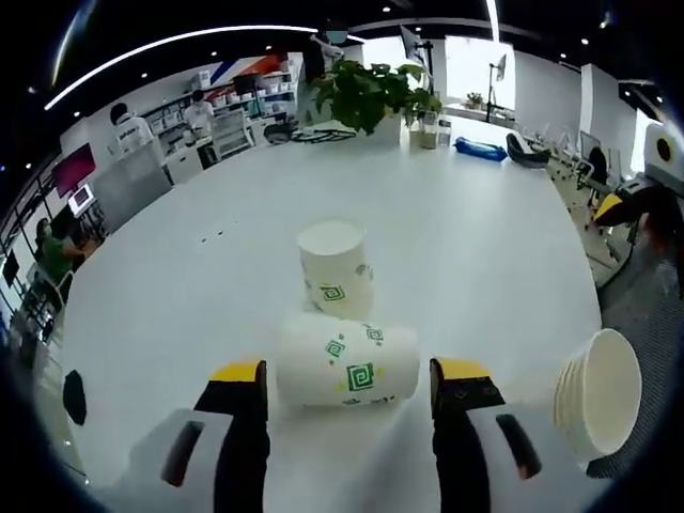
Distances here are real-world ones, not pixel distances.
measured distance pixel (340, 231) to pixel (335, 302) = 2.3 inches
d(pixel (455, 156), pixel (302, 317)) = 25.1 inches
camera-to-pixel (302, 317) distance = 5.6 inches
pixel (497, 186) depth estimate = 16.1 inches
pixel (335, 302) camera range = 7.1 inches
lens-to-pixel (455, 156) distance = 22.2 inches
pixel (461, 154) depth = 23.0 inches
